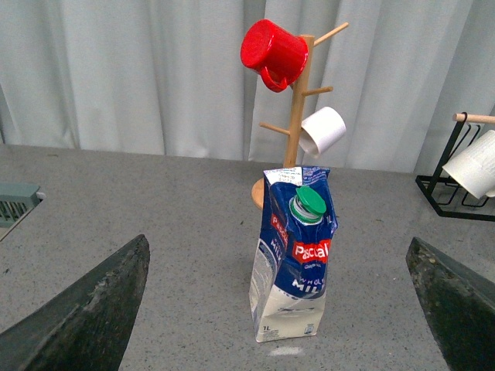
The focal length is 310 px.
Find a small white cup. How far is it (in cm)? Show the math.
Pixel: (324, 130)
Endpoints: (300, 145), (340, 117)
Size in the image = √((340 − 300)² + (145 − 117)²) = 49 px
Real size ≈ 8.5 cm
Depth = focal length × real size ÷ size in the image = 310 × 8.5 ÷ 49 = 53.8 cm
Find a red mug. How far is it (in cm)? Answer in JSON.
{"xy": [272, 52], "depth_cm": 39.7}
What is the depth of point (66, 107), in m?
0.69
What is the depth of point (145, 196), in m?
0.58
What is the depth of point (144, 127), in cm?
68.6
